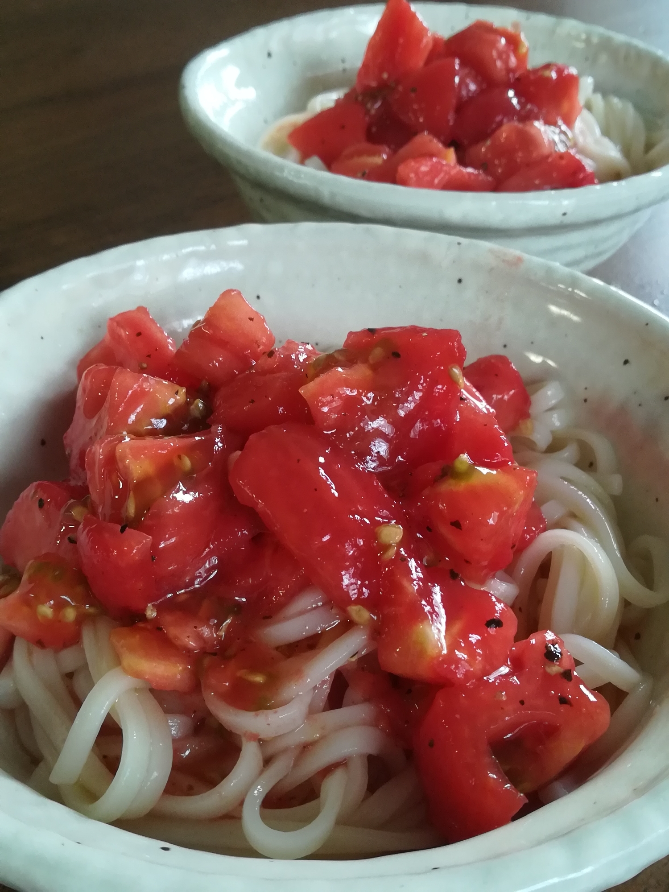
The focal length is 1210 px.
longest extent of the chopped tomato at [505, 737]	1.5 inches
